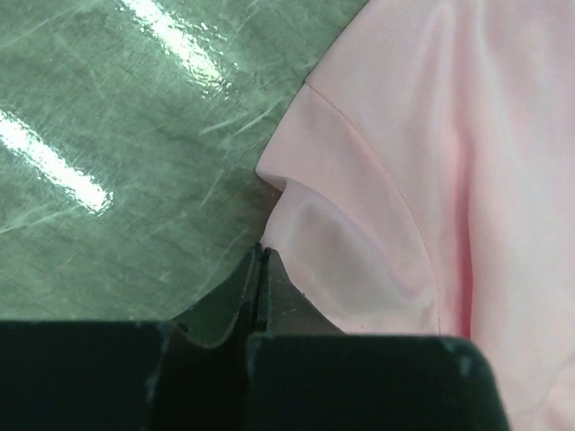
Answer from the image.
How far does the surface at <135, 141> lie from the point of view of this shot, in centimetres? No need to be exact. 17 centimetres
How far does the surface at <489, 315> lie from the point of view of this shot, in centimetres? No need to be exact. 24 centimetres
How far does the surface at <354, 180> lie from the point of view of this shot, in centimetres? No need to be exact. 20 centimetres
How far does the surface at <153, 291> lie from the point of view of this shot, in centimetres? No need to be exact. 19 centimetres
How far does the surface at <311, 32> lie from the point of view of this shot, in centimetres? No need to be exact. 18 centimetres
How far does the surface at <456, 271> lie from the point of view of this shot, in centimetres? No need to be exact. 23 centimetres
